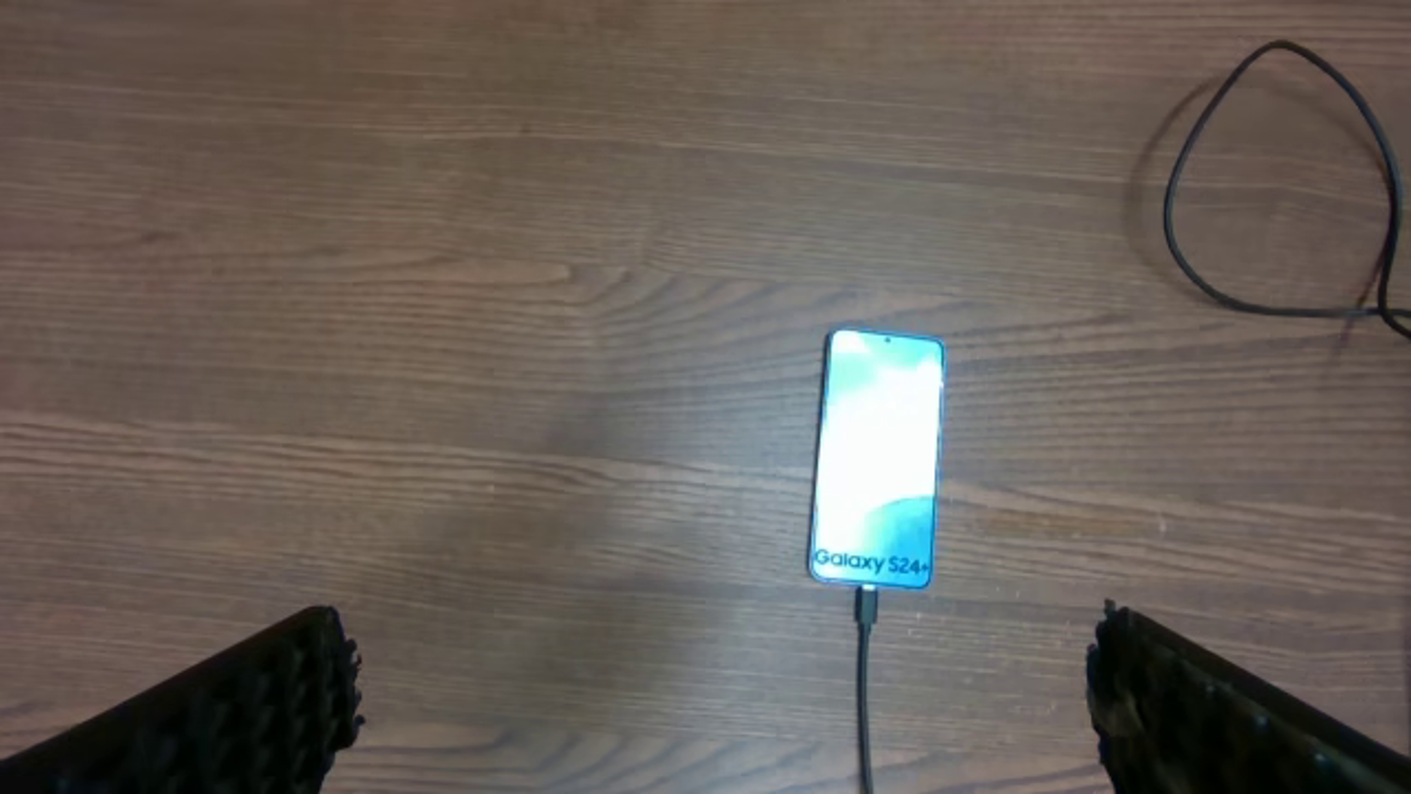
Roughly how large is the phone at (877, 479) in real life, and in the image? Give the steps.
Actual size ≈ 15.5 cm
Opposite edges: (869, 582), (889, 334)
Size in pixels = √((889 - 869)² + (582 - 334)²) = 249 px
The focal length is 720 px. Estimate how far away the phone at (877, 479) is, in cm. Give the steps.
Distance from the camera = focal length × actual size / size in pixels = 720 × 15.5 / 249 = 44.8 cm
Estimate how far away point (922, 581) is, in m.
0.43
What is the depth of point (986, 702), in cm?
43.3
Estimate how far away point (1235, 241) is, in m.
0.49
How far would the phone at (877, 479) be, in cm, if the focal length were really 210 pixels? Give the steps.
Distance from the camera = focal length × actual size / size in pixels = 210 × 15.5 / 249 = 13.1 cm
